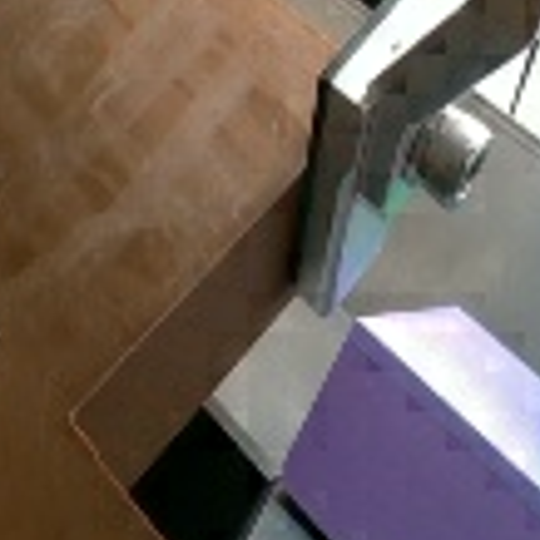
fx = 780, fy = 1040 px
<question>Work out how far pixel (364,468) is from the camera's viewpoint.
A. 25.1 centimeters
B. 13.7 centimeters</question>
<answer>A</answer>
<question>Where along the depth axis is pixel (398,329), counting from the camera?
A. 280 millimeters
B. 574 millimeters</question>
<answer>A</answer>
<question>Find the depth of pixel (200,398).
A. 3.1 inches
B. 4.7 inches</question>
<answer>B</answer>
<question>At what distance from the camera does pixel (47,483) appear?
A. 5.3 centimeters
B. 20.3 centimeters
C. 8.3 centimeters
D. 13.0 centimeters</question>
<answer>C</answer>
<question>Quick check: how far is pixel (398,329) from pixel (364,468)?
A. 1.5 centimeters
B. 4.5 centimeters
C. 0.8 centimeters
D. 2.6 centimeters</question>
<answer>B</answer>
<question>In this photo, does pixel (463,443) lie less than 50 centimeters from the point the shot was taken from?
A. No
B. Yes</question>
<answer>B</answer>
